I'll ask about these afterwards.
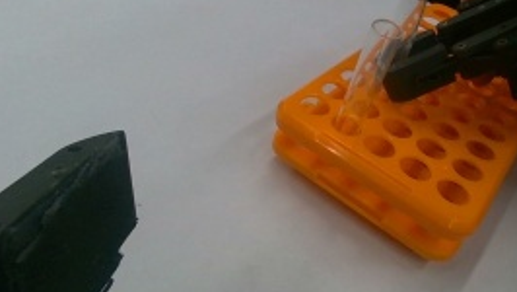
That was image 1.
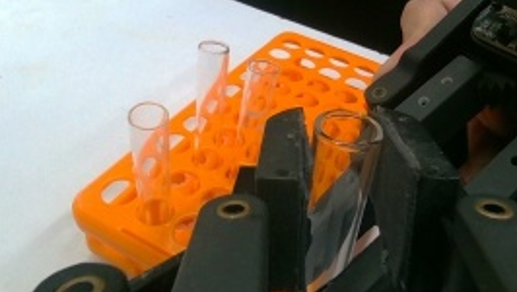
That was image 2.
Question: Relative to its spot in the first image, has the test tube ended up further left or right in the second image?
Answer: Left.

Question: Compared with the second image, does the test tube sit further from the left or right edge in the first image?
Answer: Left.

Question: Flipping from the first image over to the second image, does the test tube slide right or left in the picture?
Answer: Left.

